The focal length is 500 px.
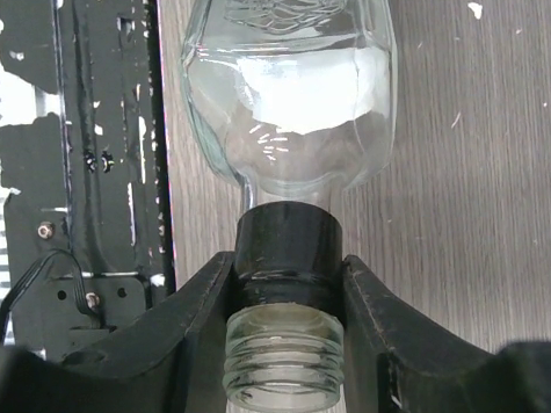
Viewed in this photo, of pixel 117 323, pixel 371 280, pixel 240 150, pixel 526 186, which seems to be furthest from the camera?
pixel 117 323

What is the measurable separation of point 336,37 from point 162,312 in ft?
0.333

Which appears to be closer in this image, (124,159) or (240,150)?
(240,150)

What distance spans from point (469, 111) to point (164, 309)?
24.2 cm

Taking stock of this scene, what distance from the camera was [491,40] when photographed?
28.4 cm

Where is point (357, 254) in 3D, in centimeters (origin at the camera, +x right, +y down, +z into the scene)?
(5.0, 2.9, 30.0)

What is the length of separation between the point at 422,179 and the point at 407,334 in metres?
0.220

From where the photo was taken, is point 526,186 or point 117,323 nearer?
point 526,186

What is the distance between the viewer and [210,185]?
0.312 m

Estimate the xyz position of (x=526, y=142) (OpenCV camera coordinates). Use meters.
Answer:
(0.145, -0.037, 0.283)

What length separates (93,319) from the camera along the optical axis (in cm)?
31.6

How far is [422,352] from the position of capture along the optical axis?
0.076 m

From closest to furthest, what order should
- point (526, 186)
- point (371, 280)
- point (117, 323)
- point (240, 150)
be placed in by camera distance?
point (371, 280)
point (240, 150)
point (526, 186)
point (117, 323)

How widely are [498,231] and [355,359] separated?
0.215 m

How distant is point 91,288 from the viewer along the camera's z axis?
12.48 inches

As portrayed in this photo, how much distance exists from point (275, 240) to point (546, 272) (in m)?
0.221

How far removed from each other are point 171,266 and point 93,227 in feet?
0.181

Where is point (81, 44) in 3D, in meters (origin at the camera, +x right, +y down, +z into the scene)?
(-0.123, -0.103, 0.322)

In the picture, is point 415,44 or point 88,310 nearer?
point 415,44

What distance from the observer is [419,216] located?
293 millimetres

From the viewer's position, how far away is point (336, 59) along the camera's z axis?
154 millimetres

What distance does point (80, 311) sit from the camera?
31.7cm

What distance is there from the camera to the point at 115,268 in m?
0.321
